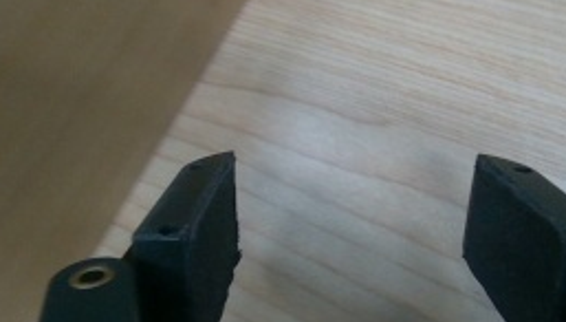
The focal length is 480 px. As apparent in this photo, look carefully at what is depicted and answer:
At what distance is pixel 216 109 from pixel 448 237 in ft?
0.241

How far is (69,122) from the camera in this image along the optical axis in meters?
0.104

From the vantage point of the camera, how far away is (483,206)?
88 millimetres

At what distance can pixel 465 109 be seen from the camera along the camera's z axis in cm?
13.2

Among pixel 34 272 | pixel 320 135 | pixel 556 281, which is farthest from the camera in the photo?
pixel 320 135

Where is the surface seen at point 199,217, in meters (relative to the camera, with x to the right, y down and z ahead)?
(-0.013, 0.009, 0.073)

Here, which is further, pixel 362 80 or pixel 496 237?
pixel 362 80

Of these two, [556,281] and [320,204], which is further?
[320,204]

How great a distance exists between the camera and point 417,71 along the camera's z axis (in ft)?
0.455

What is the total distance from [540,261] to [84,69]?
93 millimetres

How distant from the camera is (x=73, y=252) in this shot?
120 millimetres

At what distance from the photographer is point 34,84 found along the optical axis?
0.092m

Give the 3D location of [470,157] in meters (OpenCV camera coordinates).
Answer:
(0.050, -0.001, 0.126)

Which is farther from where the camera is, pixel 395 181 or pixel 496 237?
pixel 395 181

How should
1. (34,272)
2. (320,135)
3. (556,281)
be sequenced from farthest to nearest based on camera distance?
(320,135) > (34,272) > (556,281)

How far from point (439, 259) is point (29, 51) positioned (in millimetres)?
99

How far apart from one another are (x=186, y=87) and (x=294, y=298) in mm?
68

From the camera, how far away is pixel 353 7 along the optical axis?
0.151 metres

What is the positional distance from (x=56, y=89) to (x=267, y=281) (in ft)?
0.210

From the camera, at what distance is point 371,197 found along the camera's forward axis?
0.125 metres

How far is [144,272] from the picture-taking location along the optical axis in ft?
0.228

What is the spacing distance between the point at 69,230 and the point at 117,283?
0.059 metres

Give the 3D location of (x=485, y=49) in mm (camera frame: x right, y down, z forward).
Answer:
(60, -33, 139)
